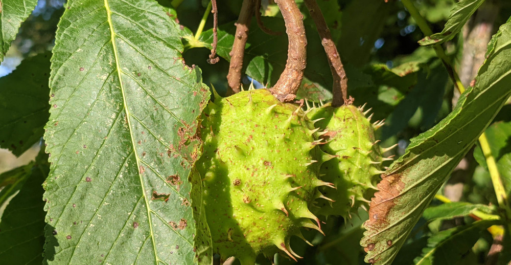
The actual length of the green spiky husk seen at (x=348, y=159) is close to 47 mm.
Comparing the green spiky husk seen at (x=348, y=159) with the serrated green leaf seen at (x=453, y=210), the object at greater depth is the serrated green leaf.
